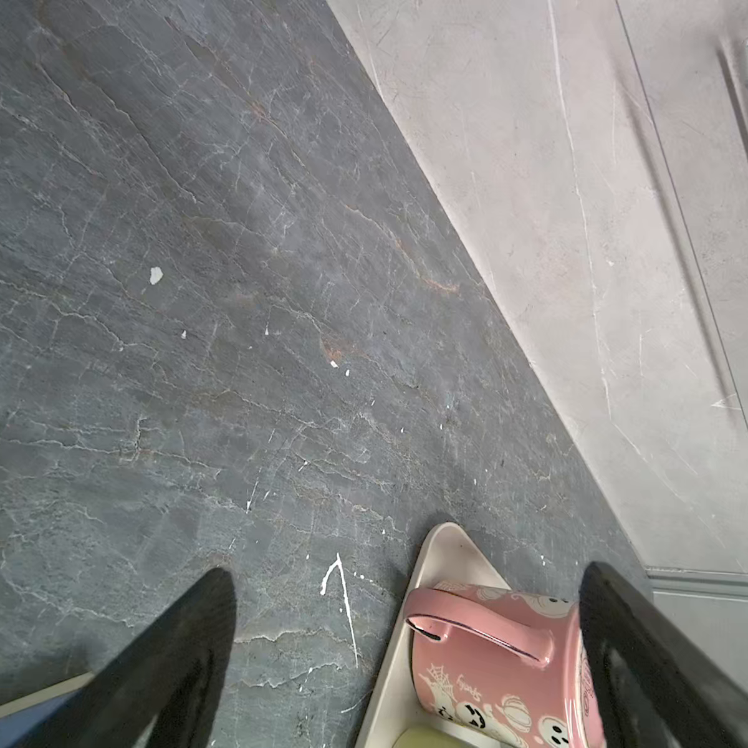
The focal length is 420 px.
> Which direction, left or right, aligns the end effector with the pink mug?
right
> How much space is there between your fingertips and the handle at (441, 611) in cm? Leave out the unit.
20.5
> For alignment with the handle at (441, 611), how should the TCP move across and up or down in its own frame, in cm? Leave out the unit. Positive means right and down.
(2.1, 17.2)
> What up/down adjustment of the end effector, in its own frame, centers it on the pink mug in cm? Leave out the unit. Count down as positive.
20.0
